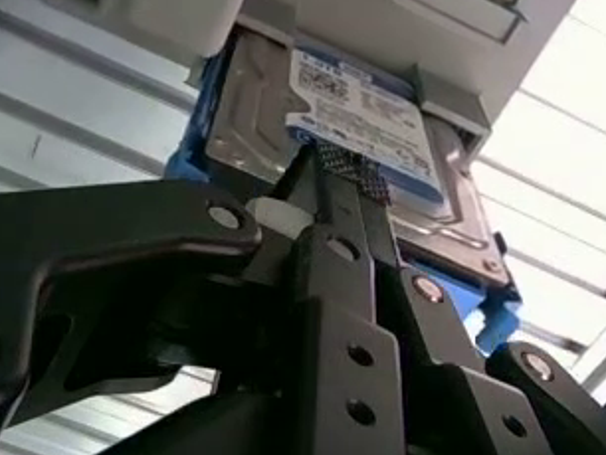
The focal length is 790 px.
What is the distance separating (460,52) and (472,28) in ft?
0.051

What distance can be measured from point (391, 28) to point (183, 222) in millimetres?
265

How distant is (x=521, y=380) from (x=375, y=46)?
0.859ft

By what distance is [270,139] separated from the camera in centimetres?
24.5

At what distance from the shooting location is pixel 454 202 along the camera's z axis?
0.895ft

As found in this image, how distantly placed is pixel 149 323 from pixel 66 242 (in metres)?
0.019

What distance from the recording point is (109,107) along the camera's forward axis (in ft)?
1.257

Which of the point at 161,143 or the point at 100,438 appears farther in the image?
the point at 100,438

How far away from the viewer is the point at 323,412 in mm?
80

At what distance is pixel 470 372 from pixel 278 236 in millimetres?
39

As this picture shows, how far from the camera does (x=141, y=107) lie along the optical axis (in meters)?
0.383

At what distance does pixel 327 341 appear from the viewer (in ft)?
0.306

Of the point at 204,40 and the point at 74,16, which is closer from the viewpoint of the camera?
the point at 204,40

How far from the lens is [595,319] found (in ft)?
1.462

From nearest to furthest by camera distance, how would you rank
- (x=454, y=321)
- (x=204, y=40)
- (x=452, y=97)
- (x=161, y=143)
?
(x=454, y=321)
(x=204, y=40)
(x=452, y=97)
(x=161, y=143)

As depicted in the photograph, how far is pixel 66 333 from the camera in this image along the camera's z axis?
0.094 m

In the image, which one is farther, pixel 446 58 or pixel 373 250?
pixel 446 58

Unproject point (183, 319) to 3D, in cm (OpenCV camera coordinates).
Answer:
(-1.6, 1.3, 10.7)

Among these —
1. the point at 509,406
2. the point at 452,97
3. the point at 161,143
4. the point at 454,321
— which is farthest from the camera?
the point at 161,143

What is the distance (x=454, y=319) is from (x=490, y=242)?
0.144 m

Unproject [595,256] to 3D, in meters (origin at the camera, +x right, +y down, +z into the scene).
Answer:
(0.156, 0.015, 0.424)

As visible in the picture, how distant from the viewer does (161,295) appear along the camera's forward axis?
0.345ft

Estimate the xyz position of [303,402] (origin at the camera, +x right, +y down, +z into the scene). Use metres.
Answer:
(0.000, 0.018, 0.082)
